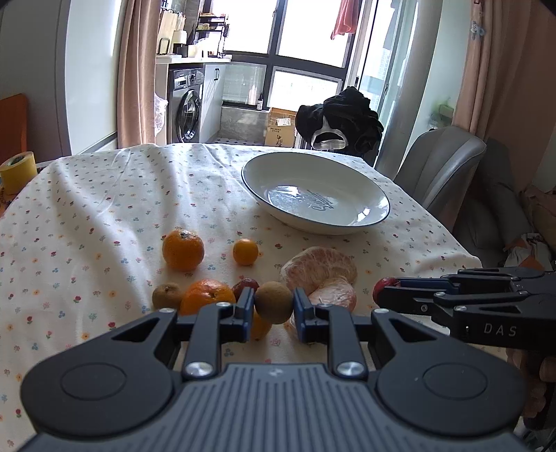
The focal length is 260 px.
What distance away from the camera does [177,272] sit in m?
0.226

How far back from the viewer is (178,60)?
4.115 ft

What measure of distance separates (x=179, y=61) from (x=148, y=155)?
129.8cm

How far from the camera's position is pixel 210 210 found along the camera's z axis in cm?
31.3

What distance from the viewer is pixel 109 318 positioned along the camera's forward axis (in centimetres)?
17.1

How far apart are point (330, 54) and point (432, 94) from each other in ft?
5.417

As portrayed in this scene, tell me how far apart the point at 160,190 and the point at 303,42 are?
8.743 feet

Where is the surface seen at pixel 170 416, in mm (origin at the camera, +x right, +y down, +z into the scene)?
(-21, 38, 40)

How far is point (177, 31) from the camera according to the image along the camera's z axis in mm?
1484

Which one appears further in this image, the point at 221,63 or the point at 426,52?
the point at 221,63

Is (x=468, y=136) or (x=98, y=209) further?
(x=468, y=136)

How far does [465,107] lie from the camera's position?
34.32 inches

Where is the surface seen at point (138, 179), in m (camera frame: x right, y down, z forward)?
(-0.206, -0.079, 0.346)

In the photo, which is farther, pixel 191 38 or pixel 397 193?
pixel 191 38

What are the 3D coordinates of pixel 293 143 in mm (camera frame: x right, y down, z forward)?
(177, -859, 2422)

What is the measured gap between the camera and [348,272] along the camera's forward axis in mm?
250

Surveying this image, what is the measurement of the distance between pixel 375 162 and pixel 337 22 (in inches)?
52.04

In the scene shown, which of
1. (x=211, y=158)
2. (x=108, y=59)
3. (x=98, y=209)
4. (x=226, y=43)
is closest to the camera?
(x=98, y=209)

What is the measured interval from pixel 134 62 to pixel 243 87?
6.226 ft

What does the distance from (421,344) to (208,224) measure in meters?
0.261

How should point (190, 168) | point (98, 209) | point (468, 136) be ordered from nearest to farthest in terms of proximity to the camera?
1. point (98, 209)
2. point (190, 168)
3. point (468, 136)

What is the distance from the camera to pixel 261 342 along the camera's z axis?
0.186 meters

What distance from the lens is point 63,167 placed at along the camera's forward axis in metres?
0.341
